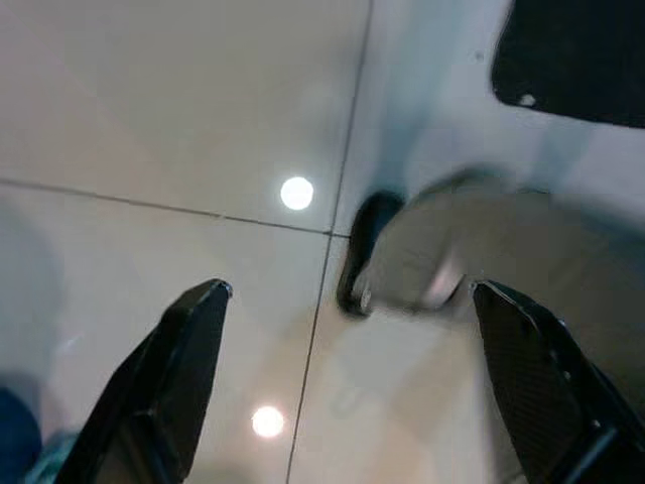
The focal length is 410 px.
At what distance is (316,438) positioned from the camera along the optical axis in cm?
67.4

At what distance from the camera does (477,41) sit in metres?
0.55

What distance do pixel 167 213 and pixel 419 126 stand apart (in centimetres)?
38.4

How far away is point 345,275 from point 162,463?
1.799 ft

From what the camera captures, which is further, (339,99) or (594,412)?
(339,99)

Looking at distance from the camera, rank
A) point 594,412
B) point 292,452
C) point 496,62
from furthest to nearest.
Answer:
1. point 292,452
2. point 496,62
3. point 594,412

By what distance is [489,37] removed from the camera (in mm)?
542

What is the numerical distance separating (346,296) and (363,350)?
8.8 centimetres

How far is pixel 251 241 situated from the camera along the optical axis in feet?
2.02

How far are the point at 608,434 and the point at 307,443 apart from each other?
68.3 cm

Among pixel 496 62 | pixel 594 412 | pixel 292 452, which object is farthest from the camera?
pixel 292 452

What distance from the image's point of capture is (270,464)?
2.261 ft

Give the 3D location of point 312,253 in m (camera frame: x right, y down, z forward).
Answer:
(-0.017, 0.015, 0.617)

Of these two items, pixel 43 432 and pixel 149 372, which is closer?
pixel 149 372

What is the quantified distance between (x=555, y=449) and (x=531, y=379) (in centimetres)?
1.3

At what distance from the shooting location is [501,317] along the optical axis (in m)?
0.10

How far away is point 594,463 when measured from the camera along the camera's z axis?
70 millimetres

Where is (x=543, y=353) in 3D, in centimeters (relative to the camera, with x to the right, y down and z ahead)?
(4.3, 2.1, 8.0)

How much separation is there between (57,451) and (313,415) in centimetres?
43.3

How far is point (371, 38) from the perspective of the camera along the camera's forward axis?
1.817 feet

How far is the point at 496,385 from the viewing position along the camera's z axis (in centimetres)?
10.3

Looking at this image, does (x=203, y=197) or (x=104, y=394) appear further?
(x=203, y=197)

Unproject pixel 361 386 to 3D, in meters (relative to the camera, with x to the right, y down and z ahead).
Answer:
(0.058, 0.223, 0.644)
